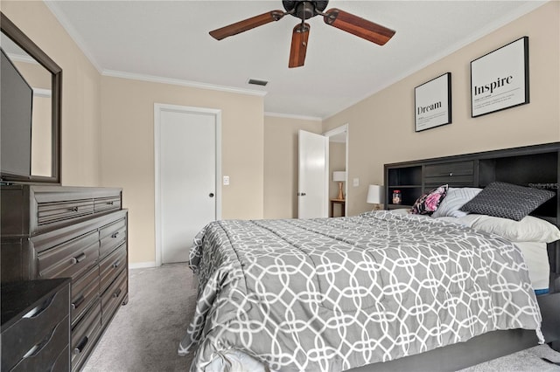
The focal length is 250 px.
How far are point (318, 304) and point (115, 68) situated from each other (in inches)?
141

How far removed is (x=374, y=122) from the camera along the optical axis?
3.75 metres

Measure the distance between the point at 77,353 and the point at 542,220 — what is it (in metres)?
2.80

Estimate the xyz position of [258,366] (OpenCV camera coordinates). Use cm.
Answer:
(-8, 66, 92)

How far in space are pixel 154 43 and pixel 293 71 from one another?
1.57 m

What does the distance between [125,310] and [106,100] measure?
2.55m

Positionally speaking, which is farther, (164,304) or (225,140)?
(225,140)

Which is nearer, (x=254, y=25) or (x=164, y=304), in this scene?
(x=254, y=25)

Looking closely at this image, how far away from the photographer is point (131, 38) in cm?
246

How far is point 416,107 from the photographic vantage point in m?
3.01

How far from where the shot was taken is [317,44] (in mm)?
2557

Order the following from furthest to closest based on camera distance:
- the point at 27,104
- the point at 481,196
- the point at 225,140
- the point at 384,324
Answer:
the point at 225,140 → the point at 481,196 → the point at 27,104 → the point at 384,324

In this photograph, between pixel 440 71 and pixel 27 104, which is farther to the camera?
pixel 440 71

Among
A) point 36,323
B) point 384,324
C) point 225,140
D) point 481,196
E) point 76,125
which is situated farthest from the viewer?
point 225,140

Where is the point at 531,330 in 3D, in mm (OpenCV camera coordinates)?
(1378, 793, 1378)

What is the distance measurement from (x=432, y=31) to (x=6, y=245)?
3.26 metres

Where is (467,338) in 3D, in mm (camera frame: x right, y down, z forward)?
(890, 724, 1192)

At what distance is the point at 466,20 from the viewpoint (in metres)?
2.19

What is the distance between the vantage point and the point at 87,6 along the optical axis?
203 centimetres

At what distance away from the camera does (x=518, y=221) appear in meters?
1.61

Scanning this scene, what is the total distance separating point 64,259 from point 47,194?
32cm

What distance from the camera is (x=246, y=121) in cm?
381

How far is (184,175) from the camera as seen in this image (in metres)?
3.55
